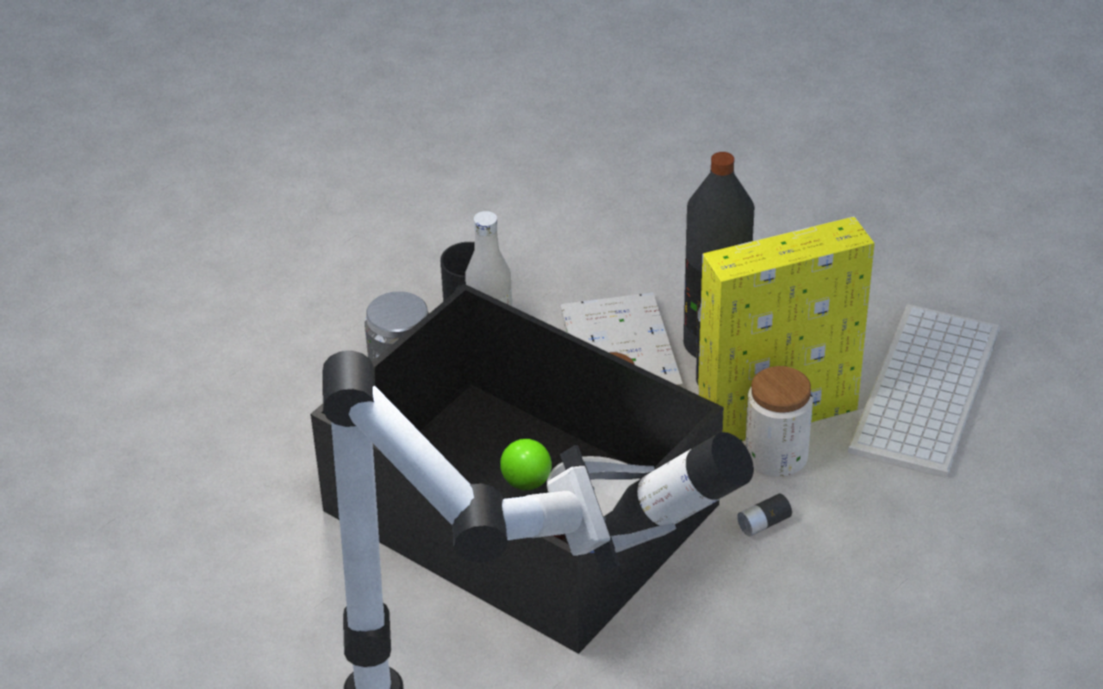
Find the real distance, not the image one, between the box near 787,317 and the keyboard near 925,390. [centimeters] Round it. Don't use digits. Twenty-seven centimetres
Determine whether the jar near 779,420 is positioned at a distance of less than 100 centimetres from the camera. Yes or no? No
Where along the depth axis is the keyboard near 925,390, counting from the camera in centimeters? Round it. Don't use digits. Two hundred eighty-two centimetres
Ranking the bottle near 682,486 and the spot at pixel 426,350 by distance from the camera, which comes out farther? The spot at pixel 426,350
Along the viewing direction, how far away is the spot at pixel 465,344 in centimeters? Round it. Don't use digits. Two hundred eighty-one centimetres
